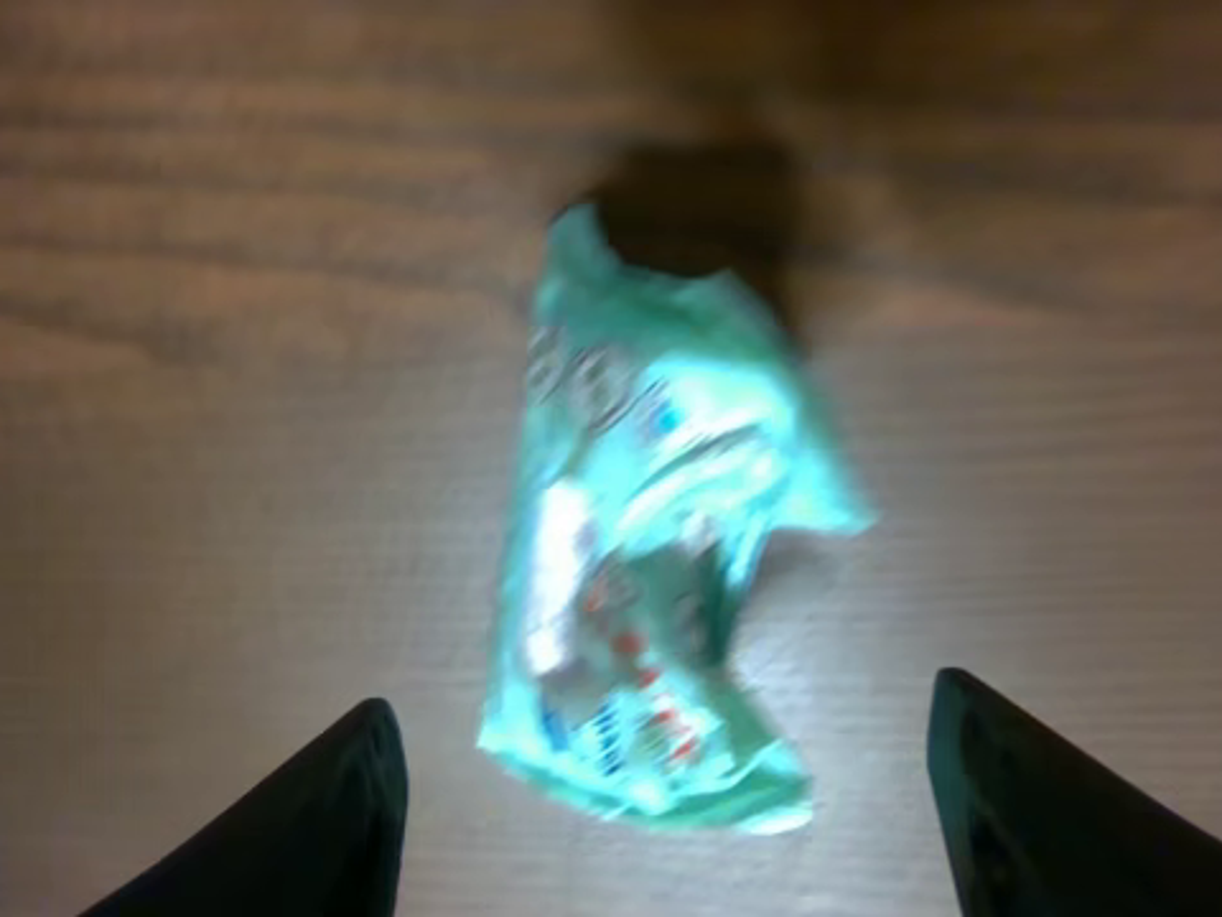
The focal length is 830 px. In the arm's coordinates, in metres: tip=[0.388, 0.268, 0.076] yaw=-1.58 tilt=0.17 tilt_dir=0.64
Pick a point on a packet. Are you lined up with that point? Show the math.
Packet: at (650, 548)
Spot straight below the gripper: (673, 571)
Offset right in the picture: about -0.004 m
Offset up in the picture: about 0.004 m
Picture right, in the arm's axes = (cos(yaw), sin(yaw)) = (cos(-1.58), sin(-1.58)) = (-0.009, -1.000)
Picture up, in the arm's axes = (-sin(yaw), cos(yaw)) = (1.000, -0.009)
Move = offset right * picture right + offset up * picture up = -0.004 * (-0.009, -1.000) + 0.004 * (1.000, -0.009) = (0.004, 0.004) m
Target = tip + move = (0.388, 0.268) + (0.004, 0.004) = (0.392, 0.272) m
Distance to move = sqrt(0.004^2 + 0.004^2) = 0.006 m
Lined up (within 0.02 m)? 0.006 < 0.02, so yes
